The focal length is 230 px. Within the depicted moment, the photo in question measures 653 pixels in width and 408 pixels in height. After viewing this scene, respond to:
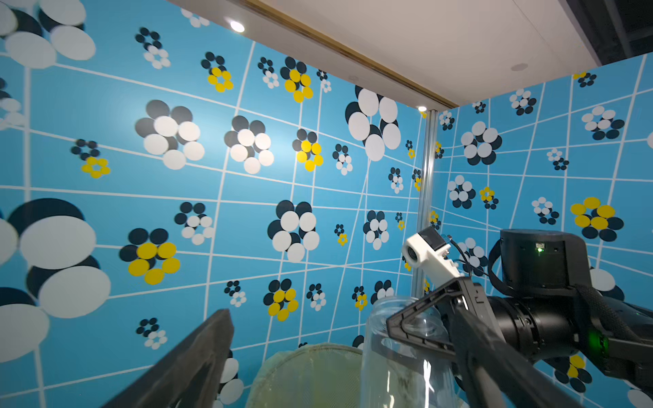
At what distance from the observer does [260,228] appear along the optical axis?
619mm

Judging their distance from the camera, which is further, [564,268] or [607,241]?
[607,241]

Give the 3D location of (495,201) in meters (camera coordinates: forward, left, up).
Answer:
(0.748, -0.517, -0.029)

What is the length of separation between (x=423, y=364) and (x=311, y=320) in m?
0.605

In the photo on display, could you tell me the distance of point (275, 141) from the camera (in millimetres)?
629

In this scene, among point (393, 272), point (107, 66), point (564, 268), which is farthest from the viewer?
point (393, 272)

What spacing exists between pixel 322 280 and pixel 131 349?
1.539 feet

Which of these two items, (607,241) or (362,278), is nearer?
(607,241)

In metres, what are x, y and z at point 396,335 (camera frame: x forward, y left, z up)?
(0.194, -0.050, -0.114)

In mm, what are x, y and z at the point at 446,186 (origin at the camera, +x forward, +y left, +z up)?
(900, -427, 20)

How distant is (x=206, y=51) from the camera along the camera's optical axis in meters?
0.536

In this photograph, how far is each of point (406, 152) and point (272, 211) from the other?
56.1 cm

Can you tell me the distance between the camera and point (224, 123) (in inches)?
22.09

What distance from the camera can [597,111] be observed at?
0.561m

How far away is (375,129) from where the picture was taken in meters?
0.815

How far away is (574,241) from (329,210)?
1.866 ft

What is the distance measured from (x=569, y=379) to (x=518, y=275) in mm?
638

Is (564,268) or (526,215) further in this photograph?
(526,215)

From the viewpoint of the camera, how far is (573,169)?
1.951 feet

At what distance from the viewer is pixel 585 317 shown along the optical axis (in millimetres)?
219

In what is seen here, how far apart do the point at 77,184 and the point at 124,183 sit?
66 millimetres

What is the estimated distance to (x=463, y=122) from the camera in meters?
0.850

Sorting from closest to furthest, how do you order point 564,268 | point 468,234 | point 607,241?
1. point 564,268
2. point 607,241
3. point 468,234
